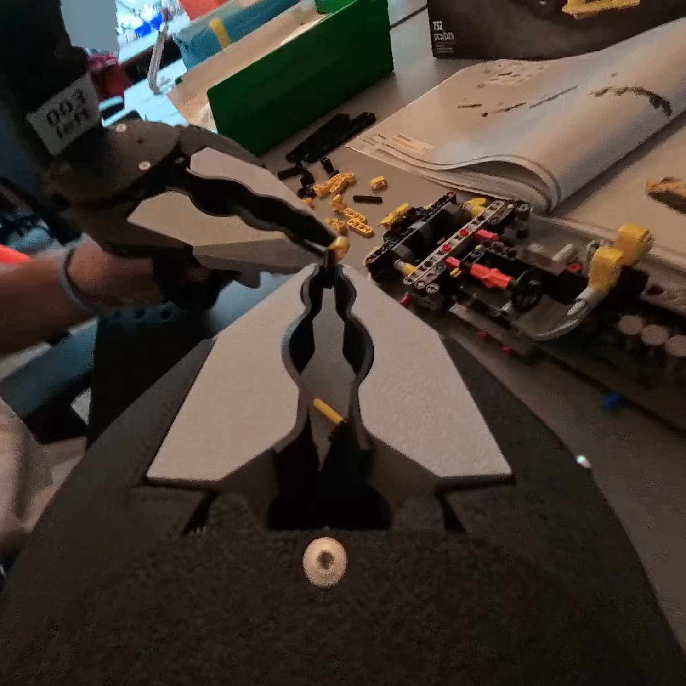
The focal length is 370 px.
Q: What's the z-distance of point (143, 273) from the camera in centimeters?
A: 22.8
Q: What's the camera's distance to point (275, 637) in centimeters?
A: 4.7
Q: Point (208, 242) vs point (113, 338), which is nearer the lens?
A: point (208, 242)
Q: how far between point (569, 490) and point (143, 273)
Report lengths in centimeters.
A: 24.1
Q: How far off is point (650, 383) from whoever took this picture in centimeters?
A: 16.8
